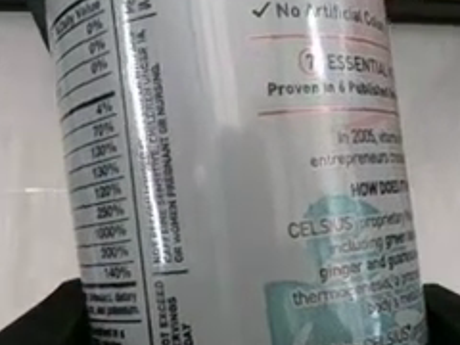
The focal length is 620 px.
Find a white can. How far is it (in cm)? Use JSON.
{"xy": [232, 177], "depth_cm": 7.6}
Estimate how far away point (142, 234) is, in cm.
7.9
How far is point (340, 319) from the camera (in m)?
0.07
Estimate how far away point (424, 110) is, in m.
0.47
